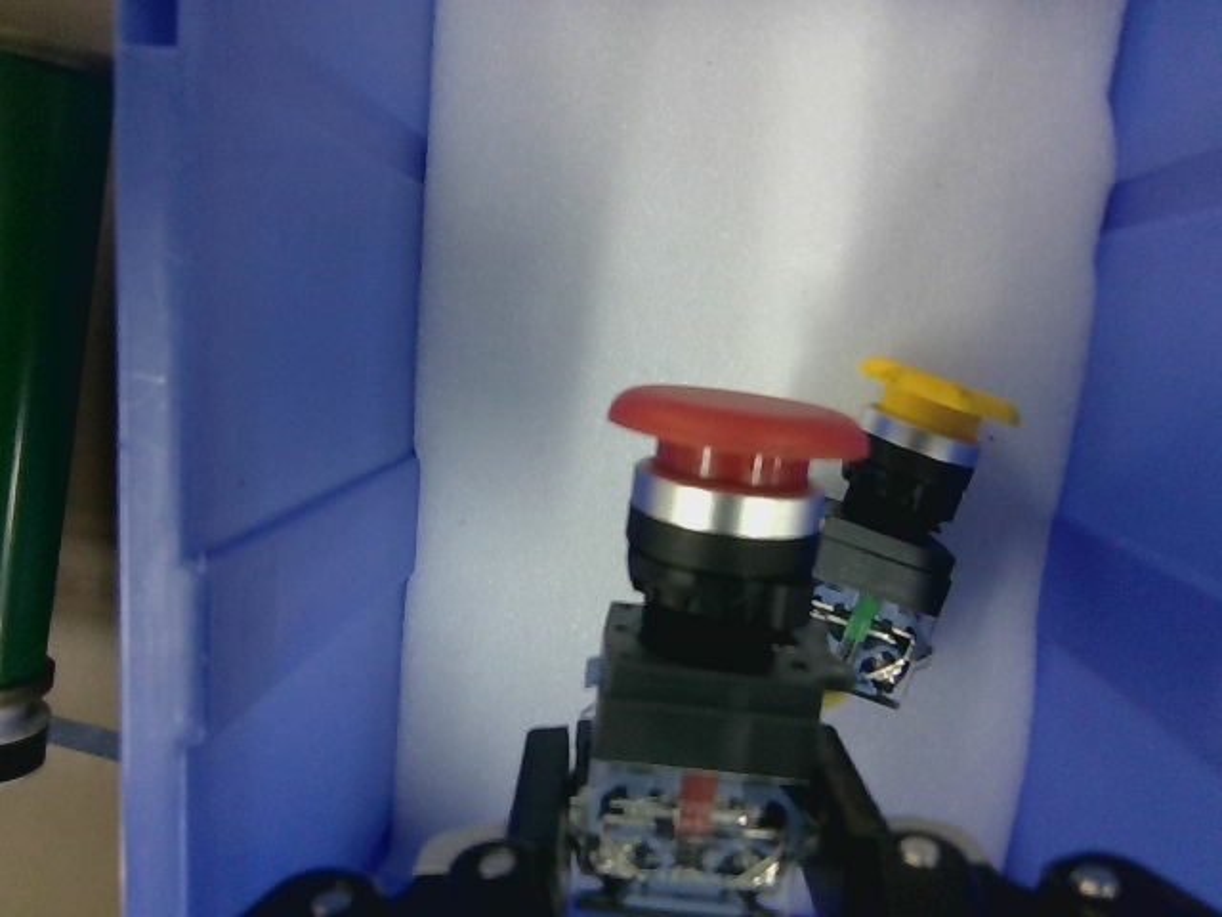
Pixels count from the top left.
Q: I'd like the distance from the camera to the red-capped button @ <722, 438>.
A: About 12.8 cm.
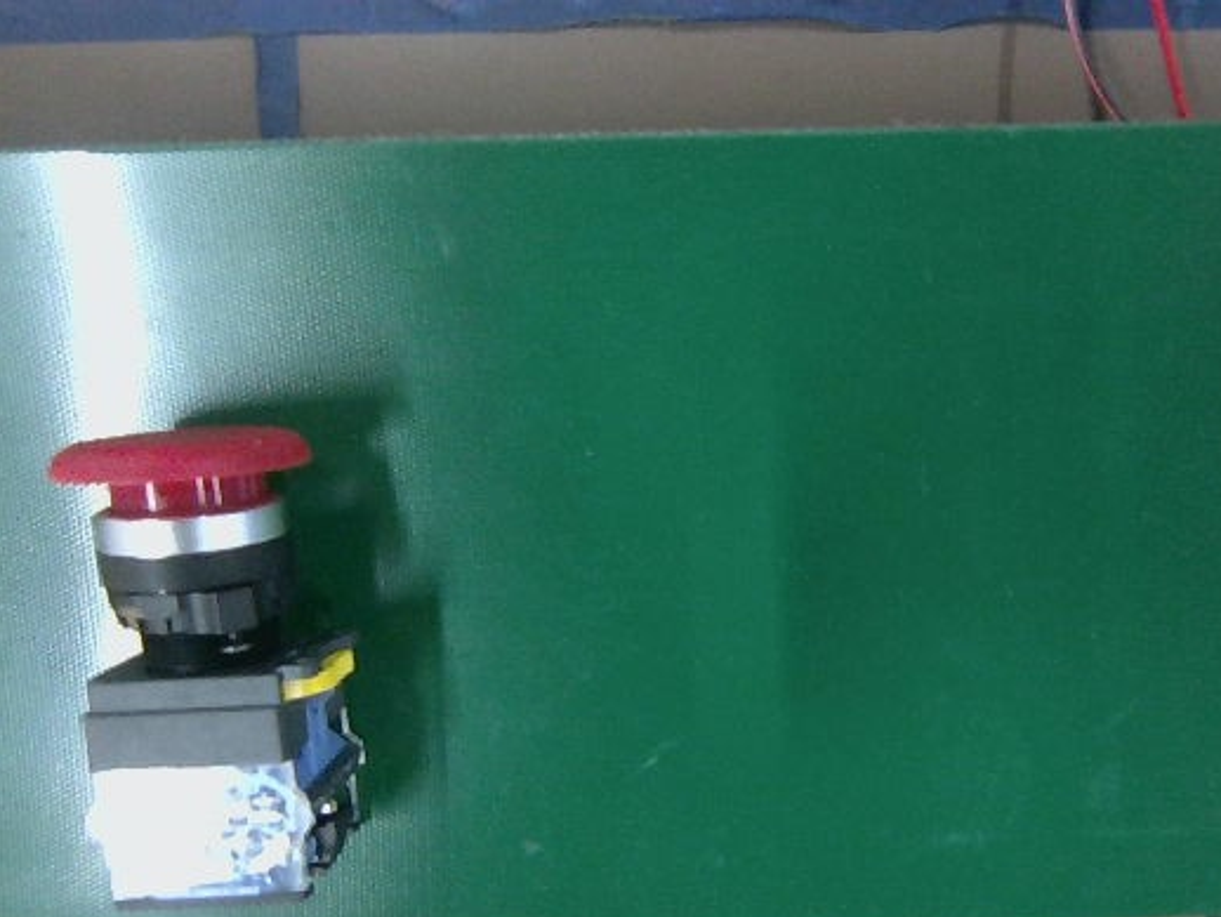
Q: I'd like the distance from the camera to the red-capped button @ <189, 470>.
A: About 17.7 cm.
